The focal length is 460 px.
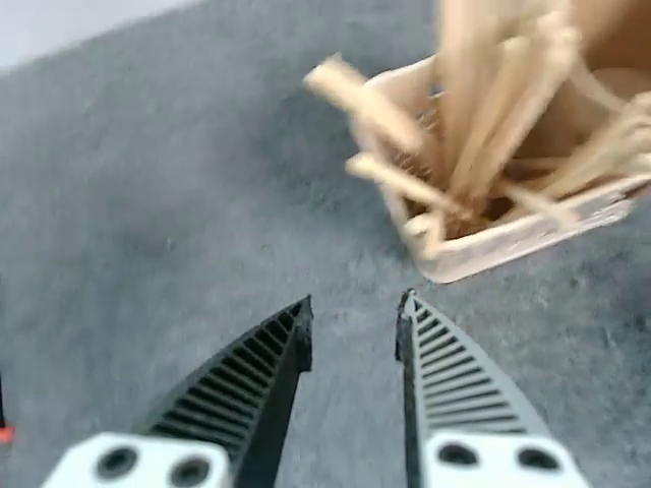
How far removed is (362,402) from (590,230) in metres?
0.182

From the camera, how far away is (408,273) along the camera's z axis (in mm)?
313

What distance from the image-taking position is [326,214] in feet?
1.093

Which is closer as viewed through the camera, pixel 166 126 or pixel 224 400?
pixel 224 400

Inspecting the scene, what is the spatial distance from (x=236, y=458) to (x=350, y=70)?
0.320 metres

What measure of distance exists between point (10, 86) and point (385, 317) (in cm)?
39.4

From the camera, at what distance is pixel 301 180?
34.2 cm

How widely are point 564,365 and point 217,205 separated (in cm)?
26.1

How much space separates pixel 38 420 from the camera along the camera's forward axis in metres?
0.358

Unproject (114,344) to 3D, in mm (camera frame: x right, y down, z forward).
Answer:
(-162, 77, 354)

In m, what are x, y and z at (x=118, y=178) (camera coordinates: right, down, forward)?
(-0.169, -0.053, 0.377)

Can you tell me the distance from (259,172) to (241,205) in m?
0.029

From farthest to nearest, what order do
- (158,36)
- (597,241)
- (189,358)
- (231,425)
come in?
(158,36) → (189,358) → (597,241) → (231,425)

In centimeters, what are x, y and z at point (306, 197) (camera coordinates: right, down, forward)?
(-1.4, -3.4, 33.9)

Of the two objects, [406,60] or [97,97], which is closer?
[406,60]

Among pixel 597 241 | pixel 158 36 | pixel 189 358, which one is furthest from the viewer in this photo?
pixel 158 36

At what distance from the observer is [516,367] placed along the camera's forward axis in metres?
0.288

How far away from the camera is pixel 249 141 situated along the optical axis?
1.172ft

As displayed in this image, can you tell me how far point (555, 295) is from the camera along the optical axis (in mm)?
289

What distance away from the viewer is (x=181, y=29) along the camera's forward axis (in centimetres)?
38.9

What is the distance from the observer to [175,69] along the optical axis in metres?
0.383

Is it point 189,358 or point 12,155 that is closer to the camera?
point 189,358
